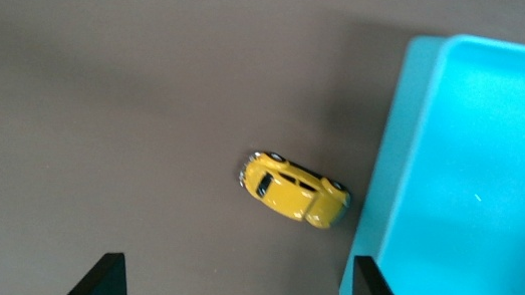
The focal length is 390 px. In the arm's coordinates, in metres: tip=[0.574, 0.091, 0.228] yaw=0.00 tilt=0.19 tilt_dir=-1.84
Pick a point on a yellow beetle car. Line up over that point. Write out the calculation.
Yellow beetle car: pixel (289, 189)
Going straight down, the gripper lands at: (266, 116)
Gap right in the image ≈ 0.022 m
Gap up in the image ≈ -0.064 m
Image right, in the arm's axes = (cos(yaw), sin(yaw)) = (cos(0.00), sin(0.00)) = (1.000, 0.000)
Image up, in the arm's axes = (-sin(yaw), cos(yaw)) = (0.000, 1.000)
Move = gap right × image right + gap up × image up = 0.022 × (1.000, 0.000) + (-0.064) × (0.000, 1.000) = (0.022, -0.064) m
Target = tip + move = (0.574, 0.091) + (0.022, -0.064) = (0.596, 0.027) m
Distance to move = √(0.022² + (-0.064)²) = 0.068 m
Lined up before moving (within 0.02 m)? 0.068 ≥ 0.02, so no
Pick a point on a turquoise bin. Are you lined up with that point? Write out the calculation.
Turquoise bin: pixel (472, 227)
Going straight down, the gripper lands at: (266, 116)
Gap right in the image ≈ 0.216 m
Gap up in the image ≈ -0.120 m
Image right, in the arm's axes = (cos(yaw), sin(yaw)) = (cos(0.00), sin(0.00)) = (1.000, 0.000)
Image up, in the arm's axes = (-sin(yaw), cos(yaw)) = (0.000, 1.000)
Move = gap right × image right + gap up × image up = 0.216 × (1.000, 0.000) + (-0.120) × (0.000, 1.000) = (0.216, -0.120) m
Target = tip + move = (0.574, 0.091) + (0.216, -0.120) = (0.790, -0.029) m
Distance to move = √(0.216² + (-0.120)²) = 0.247 m
Lined up (within 0.02 m)? 0.247 ≥ 0.02, so no
